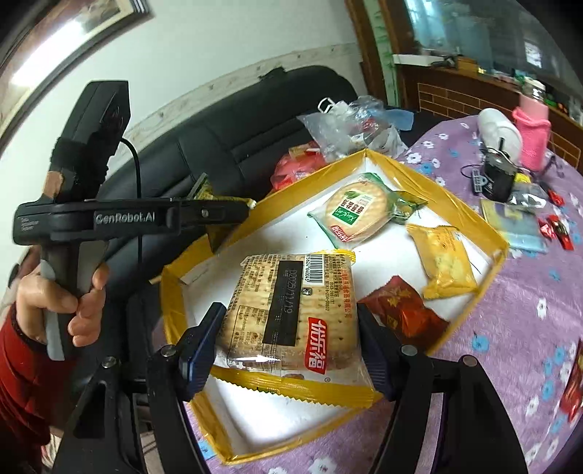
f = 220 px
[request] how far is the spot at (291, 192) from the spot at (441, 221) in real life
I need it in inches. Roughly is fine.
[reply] 7 in.
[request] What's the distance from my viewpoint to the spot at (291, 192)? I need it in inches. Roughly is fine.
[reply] 11 in.
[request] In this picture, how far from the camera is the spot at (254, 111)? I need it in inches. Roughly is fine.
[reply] 36 in.
